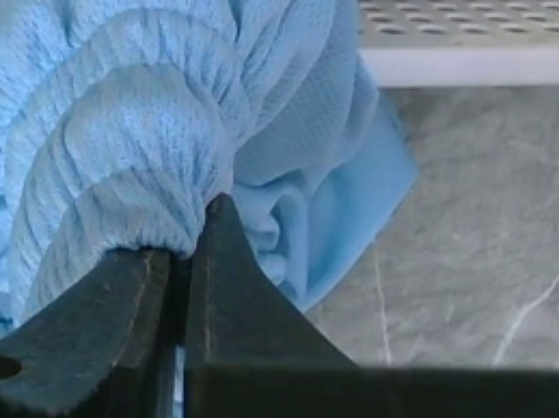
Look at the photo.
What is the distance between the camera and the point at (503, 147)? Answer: The camera is 31.4 cm from the point at (503, 147).
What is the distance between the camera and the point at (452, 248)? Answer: The camera is 32.3 cm from the point at (452, 248).
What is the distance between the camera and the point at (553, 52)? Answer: The camera is 21.3 cm from the point at (553, 52).
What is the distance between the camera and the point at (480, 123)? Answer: The camera is 30.9 cm from the point at (480, 123).
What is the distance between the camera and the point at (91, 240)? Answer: The camera is 12.0 cm from the point at (91, 240).
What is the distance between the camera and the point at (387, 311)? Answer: The camera is 32.6 cm from the point at (387, 311).
